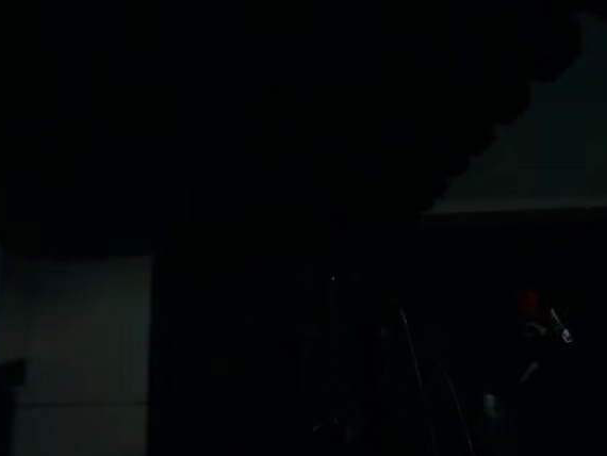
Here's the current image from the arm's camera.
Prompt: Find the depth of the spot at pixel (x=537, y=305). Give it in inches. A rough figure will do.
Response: about 28in

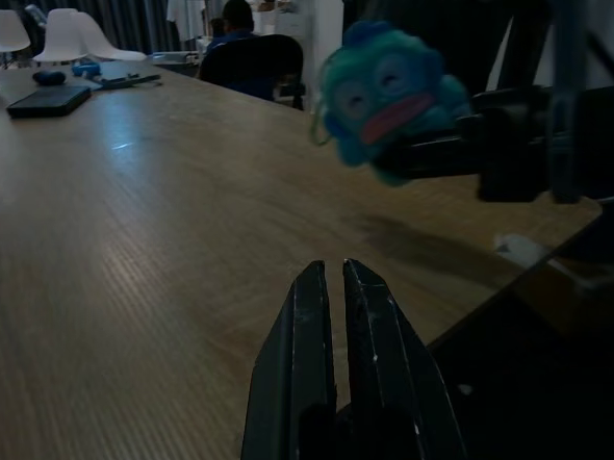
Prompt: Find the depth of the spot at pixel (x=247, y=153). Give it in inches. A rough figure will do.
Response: about 20in

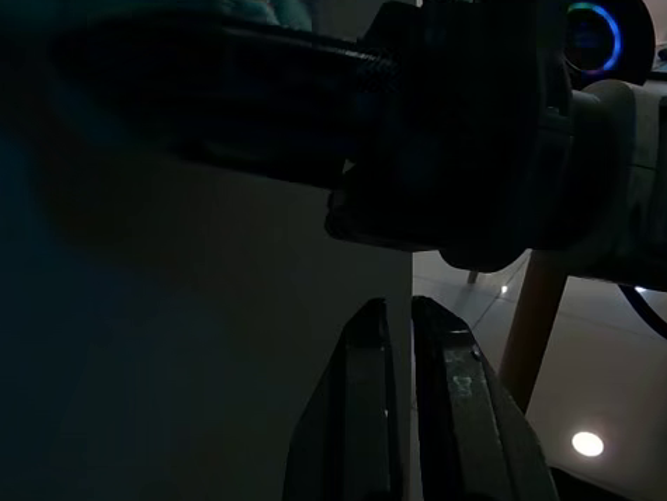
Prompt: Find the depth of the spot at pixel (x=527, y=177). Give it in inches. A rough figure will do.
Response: about 5in

